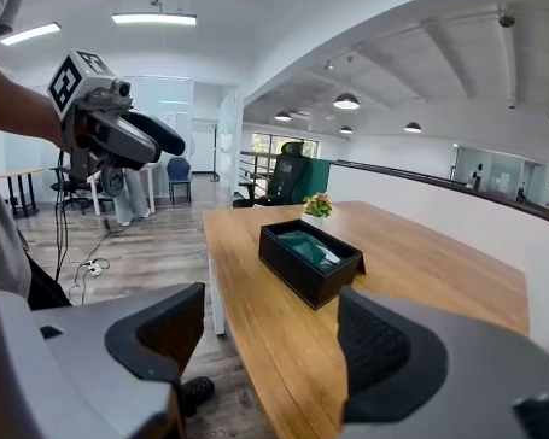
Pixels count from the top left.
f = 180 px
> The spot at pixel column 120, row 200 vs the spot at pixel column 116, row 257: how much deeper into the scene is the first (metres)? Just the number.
0.41
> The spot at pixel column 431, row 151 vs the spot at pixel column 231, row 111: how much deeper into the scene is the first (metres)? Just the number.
0.90
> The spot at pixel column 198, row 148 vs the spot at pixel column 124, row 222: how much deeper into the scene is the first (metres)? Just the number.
2.93
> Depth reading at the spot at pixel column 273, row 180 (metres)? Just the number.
2.10
